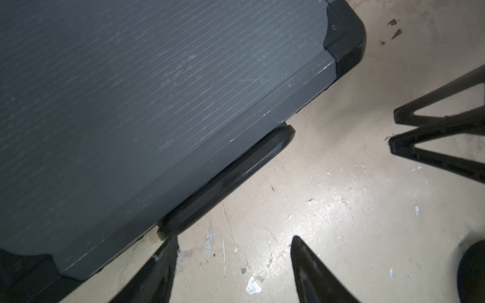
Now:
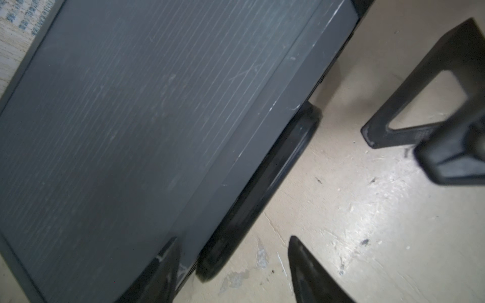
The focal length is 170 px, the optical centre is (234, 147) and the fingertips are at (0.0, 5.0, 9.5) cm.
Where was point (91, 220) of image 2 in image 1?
[66, 153]
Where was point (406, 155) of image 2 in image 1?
[335, 188]
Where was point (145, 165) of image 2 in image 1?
[143, 120]
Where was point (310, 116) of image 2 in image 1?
[286, 132]
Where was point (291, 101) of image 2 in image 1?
[278, 115]
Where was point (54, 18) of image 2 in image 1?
out of view
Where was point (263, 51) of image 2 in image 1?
[270, 70]
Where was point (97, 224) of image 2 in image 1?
[72, 159]
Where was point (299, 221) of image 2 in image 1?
[248, 217]
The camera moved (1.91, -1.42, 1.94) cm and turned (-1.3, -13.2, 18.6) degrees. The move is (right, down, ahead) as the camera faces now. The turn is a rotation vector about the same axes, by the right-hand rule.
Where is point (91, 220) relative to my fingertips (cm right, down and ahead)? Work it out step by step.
Same point in image 1: (66, 153)
Lens distortion: small
Corrected for the turn = (66, 153) rotated by (1.3, 13.2, -18.6) degrees = (138, 187)
Parallax in x = 138 - 91 = 47 px
Pixels from centre = 138 - 234 = -96 px
Depth = (focal length × move right - pixels from centre × move ahead) / parallax = (170 × 1.91 - (-96) × 1.94) / 47 = (324.7 - (-186.24)) / 47 = 510.94 / 47 = 10.9 cm
Right of the camera ≈ -9.2 cm
Down from the camera ≈ 4.4 cm
Offset = (right, down, depth) - fingertips = (-9.2, 4.4, 10.9) - (0.0, 5.0, 9.5) = (-9.2, -0.6, 1.4) cm
Between the fingers? no
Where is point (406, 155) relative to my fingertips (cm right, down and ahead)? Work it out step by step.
Same point in image 1: (335, 188)
Lens distortion: small, but non-square pixels can throw off triangulation
Estimated depth ≈ 15.9 cm
Right of the camera = (x - centre x) × depth / focal length = (406 - 234) × 15.9 / 170 = 16.1 cm
Down from the camera = (y - centre y) × depth / focal length = (155 - 147) × 15.9 / 170 = 0.7 cm
Offset = (right, down, depth) - fingertips = (16.1, 0.7, 15.9) - (0.0, 5.0, 9.5) = (16.1, -4.3, 6.4) cm
Between the fingers? no
